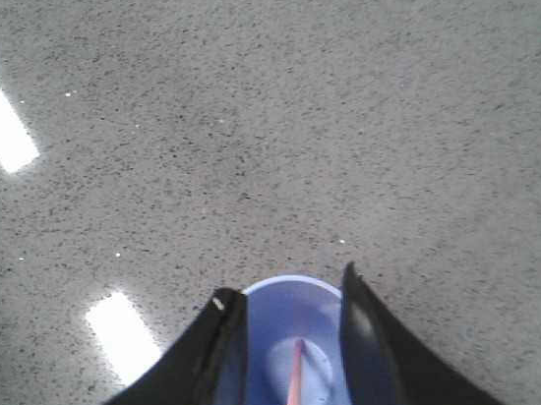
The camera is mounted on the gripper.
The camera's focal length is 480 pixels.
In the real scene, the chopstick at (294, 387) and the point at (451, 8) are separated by 36.6 centimetres, point to point.
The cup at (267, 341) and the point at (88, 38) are 32.6 centimetres apart.
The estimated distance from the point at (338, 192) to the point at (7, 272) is 25.3 centimetres.
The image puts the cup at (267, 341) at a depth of 31.0 centimetres.
